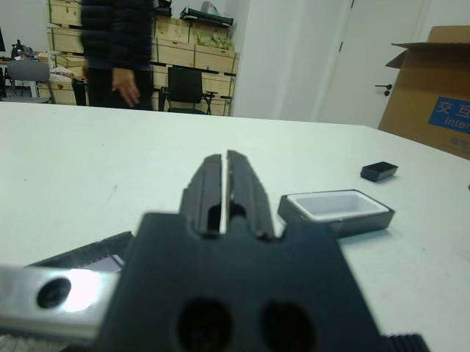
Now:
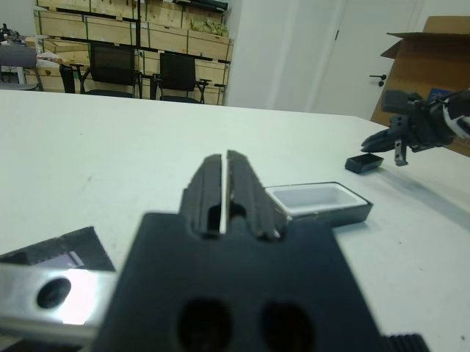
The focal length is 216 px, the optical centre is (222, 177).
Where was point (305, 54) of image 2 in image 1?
[309, 66]
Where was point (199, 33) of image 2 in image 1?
[205, 47]
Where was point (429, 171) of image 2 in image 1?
[444, 179]
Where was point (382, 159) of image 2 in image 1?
[396, 167]
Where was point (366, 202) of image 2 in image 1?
[387, 209]
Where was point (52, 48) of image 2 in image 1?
[64, 63]
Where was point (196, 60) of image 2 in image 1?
[203, 73]
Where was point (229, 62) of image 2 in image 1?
[235, 75]
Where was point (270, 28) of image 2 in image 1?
[275, 41]
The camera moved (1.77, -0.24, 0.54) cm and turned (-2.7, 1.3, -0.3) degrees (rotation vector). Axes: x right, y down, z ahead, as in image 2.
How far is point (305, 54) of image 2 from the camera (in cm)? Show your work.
Same point in image 1: (309, 66)
Lens distortion: small
Corrected for the turn = (309, 66) rotated by (2.7, -1.3, 0.3) degrees = (306, 54)
Parallax in x = 306 - 305 = 1 px, too small to triangulate
Estimated depth: about 235.1 cm
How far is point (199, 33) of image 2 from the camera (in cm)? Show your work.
Same point in image 1: (205, 47)
Lens distortion: small
Corrected for the turn = (205, 47) rotated by (2.7, -1.3, 0.3) degrees = (200, 32)
Parallax in x = 200 - 199 = 1 px, too small to triangulate
Estimated depth: about 212.6 cm
